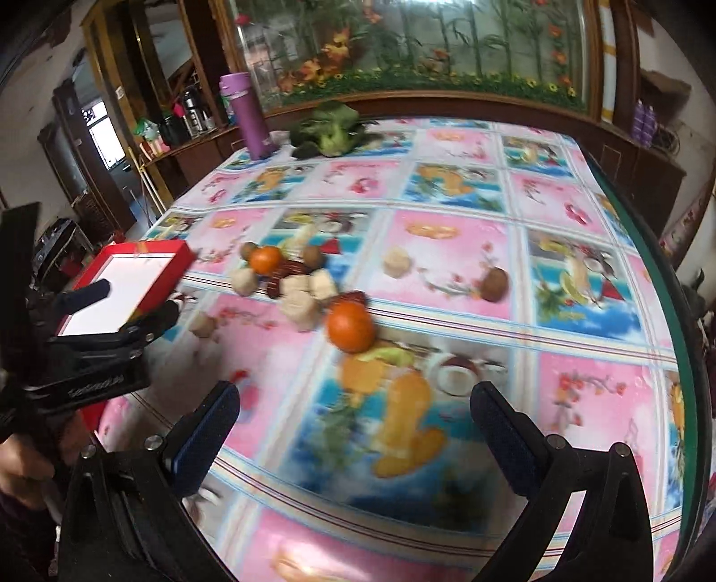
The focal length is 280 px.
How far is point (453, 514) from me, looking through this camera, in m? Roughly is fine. Its depth is about 0.11 metres.
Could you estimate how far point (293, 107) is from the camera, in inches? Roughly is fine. That's 44 inches.
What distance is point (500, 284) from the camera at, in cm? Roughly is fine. Depth: 19 centimetres.
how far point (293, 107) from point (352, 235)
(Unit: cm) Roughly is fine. Just about 128 centimetres.
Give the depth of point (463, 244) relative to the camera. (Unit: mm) I'd say 244 millimetres.
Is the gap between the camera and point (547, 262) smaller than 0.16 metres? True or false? false
